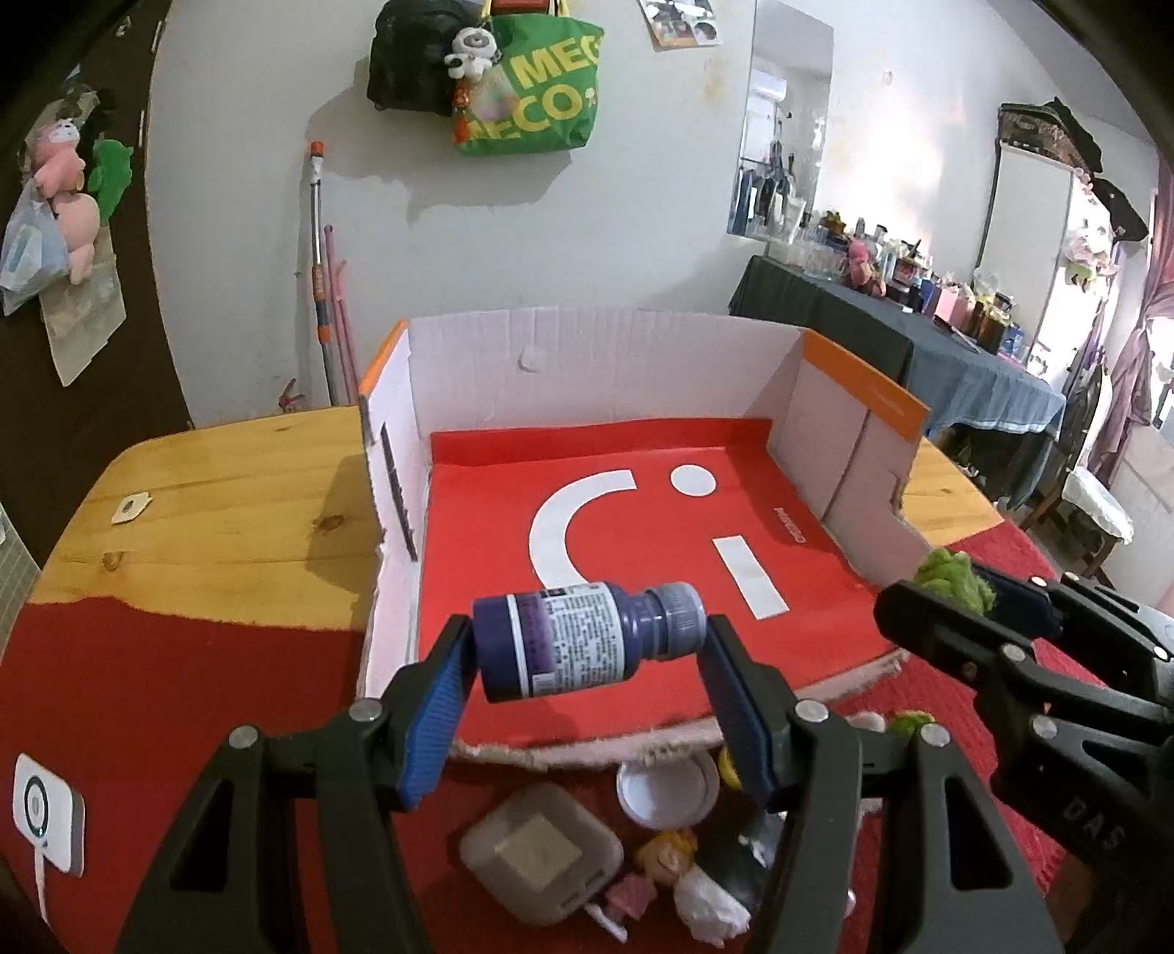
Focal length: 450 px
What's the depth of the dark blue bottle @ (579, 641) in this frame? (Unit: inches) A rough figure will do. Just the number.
4

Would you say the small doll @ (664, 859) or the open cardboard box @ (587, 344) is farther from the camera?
open cardboard box

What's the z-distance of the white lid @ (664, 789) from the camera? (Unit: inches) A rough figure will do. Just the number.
6

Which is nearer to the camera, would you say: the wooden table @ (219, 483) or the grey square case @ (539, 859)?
grey square case

